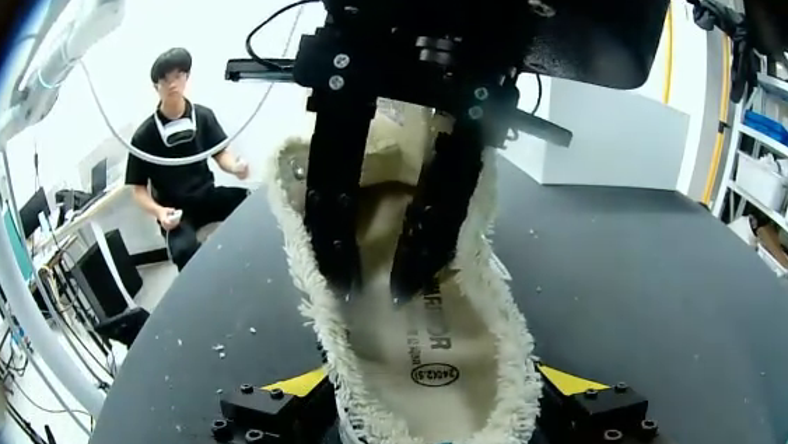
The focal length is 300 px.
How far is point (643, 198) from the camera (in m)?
0.33
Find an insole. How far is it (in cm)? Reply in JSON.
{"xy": [424, 349], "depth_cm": 11.7}
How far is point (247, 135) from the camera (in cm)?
123.5
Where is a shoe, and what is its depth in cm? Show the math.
Location: (433, 376)
Edge pixels: (315, 331), (505, 277)
Apparent size = √((505 - 315)² + (331 - 277)²) = 198 px
Actual size ≈ 6.8 cm
Depth = focal length · actual size / apparent size = 300 · 6.8 / 198 = 10.3 cm
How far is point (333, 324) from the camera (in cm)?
9.3
